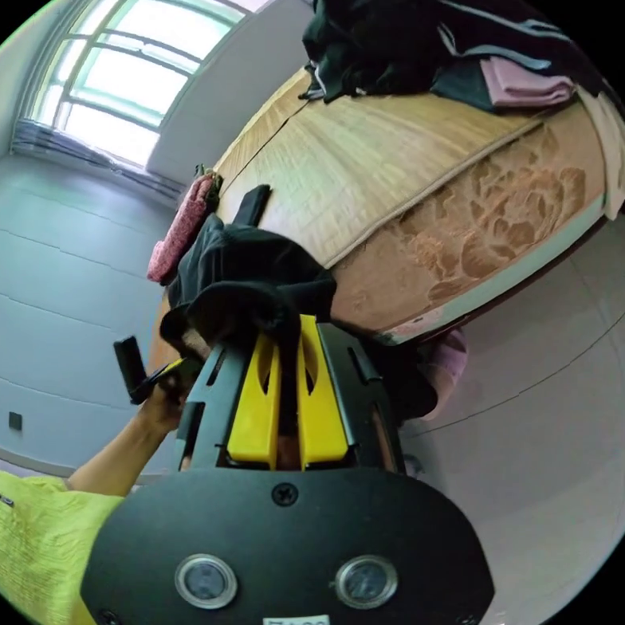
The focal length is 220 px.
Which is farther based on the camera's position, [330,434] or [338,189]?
[338,189]

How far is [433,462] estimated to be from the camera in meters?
0.528

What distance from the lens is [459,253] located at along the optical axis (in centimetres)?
24.0

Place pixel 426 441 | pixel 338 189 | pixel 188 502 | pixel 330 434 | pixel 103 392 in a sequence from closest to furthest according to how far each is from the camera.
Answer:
pixel 188 502 → pixel 330 434 → pixel 338 189 → pixel 426 441 → pixel 103 392

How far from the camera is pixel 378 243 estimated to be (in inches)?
10.24

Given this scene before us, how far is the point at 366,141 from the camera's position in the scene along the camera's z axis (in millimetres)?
315

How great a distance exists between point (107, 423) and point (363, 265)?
1612mm

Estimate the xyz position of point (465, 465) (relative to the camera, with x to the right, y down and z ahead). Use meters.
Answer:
(0.457, 0.423, 0.461)

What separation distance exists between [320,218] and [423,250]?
0.165 metres

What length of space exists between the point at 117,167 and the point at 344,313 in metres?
2.791

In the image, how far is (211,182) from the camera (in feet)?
3.018

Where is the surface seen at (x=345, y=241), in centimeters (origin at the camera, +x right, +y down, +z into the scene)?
(4.4, -9.3, 28.1)

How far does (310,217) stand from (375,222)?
0.138 meters

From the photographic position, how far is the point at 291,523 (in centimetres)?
3.6

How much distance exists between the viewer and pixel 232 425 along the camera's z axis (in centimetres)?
6.4

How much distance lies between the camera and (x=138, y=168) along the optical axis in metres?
1.620

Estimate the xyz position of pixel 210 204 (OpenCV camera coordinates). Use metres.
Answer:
(-0.426, -0.469, 0.824)

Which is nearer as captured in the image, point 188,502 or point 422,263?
point 188,502

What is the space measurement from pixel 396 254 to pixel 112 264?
208.5 cm

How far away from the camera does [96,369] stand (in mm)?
962

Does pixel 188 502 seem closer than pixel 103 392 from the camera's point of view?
Yes

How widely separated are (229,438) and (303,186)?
0.448 m

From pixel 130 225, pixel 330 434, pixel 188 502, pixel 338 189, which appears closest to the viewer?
pixel 188 502
